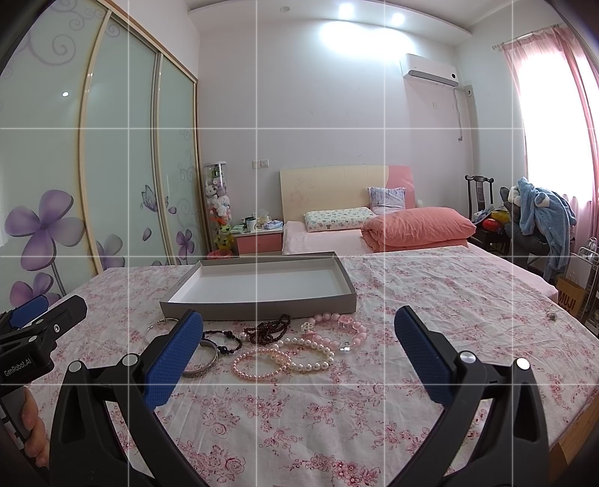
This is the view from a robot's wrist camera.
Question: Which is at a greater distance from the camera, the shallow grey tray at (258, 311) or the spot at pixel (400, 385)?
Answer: the shallow grey tray at (258, 311)

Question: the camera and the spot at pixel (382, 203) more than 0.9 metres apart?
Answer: yes

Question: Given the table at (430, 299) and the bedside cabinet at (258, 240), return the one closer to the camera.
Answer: the table

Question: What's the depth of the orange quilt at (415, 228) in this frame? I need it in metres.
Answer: 1.24 metres

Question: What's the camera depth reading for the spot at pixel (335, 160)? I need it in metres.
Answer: 2.34 metres

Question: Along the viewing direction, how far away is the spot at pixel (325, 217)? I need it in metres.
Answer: 2.09 metres

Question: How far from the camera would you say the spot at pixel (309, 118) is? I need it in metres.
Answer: 2.21 metres

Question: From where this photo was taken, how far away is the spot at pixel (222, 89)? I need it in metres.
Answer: 2.07 metres

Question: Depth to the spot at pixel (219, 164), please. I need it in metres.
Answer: 2.15 metres

